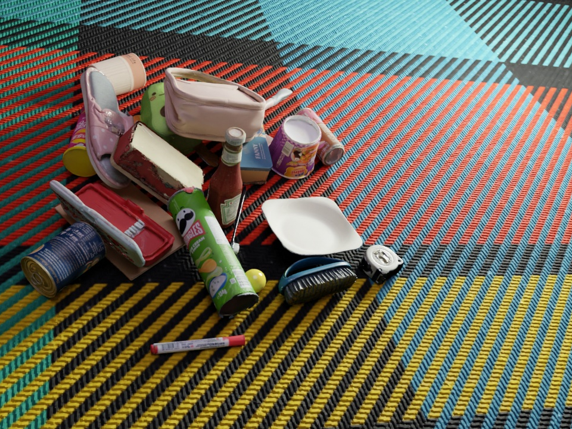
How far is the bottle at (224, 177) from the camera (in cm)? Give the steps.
Opposite edges: (240, 128), (221, 226)
True span across the view ≈ 17.6 cm
Apparent span = √((240 - 221)² + (226 - 128)²) = 100 px
Focal length ≈ 550 px
Depth = focal length × true span / apparent span = 550 × 17.6 / 100 = 96.8 cm
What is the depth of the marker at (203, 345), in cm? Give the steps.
Opposite edges: (150, 349), (245, 339)
True span across the view ≈ 14.6 cm
Apparent span = √((245 - 150)² + (349 - 339)²) = 96 px
Depth = focal length × true span / apparent span = 550 × 14.6 / 96 = 83.6 cm
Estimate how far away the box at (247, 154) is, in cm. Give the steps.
Opposite edges: (244, 131), (244, 184)
True span across the view ≈ 11.2 cm
Apparent span = 184 - 131 = 53 px
Depth = focal length × true span / apparent span = 550 × 11.2 / 53 = 116.2 cm
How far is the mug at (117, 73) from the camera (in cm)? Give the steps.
Opposite edges: (89, 66), (133, 53)
True span across the view ≈ 10.4 cm
Apparent span = √((133 - 89)² + (66 - 53)²) = 46 px
Depth = focal length × true span / apparent span = 550 × 10.4 / 46 = 124.3 cm
